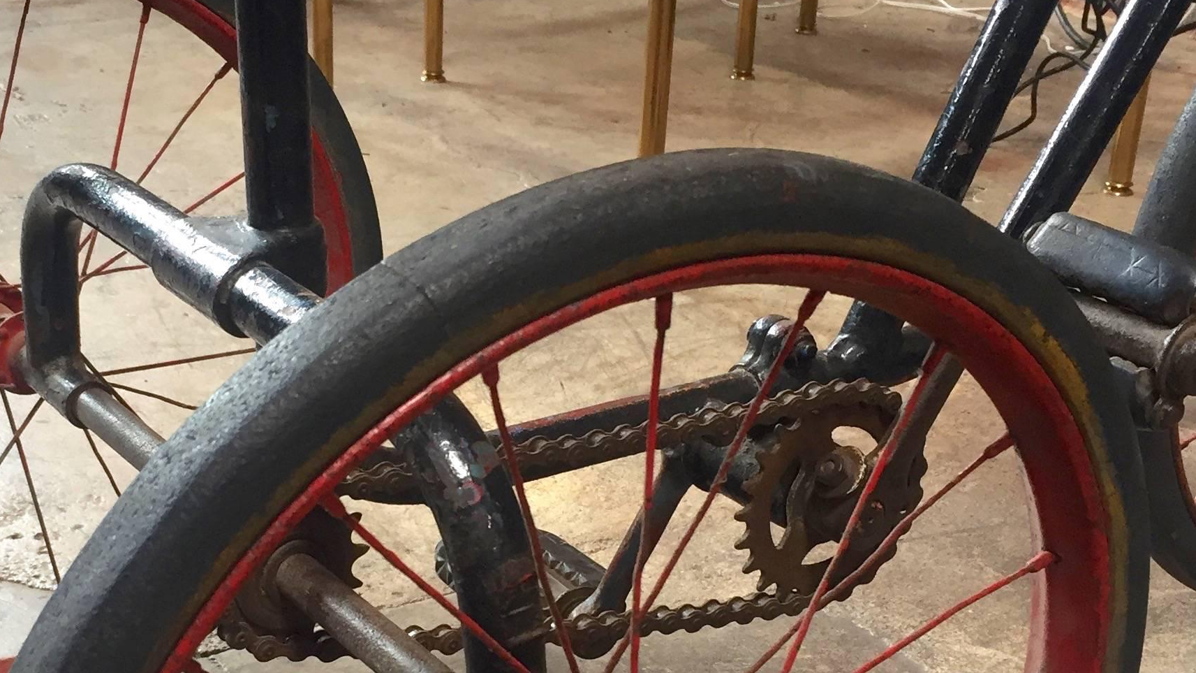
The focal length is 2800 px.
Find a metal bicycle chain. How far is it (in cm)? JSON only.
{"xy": [588, 453], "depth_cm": 104.8}
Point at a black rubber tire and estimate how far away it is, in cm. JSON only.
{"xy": [185, 570], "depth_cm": 86.2}
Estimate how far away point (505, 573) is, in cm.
95.9
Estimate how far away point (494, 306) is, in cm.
87.3
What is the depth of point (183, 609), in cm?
86.4
